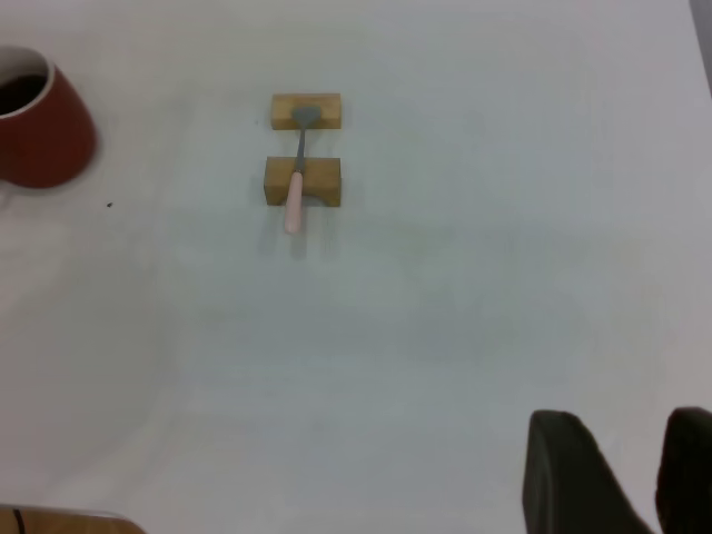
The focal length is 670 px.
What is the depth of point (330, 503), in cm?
44.8
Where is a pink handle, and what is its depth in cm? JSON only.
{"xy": [293, 217], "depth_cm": 50.9}
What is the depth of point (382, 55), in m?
0.649
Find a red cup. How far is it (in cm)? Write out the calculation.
Pixel: (48, 134)
Edges: (48, 60), (48, 186)
Apparent size = 186 - 60 = 126 px
True size: about 9.9 cm
Distance = focal length * true size / apparent size = 670 * 9.9 / 126 = 52.6 cm
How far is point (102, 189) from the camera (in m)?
0.571
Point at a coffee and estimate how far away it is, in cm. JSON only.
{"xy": [26, 88], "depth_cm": 55.6}
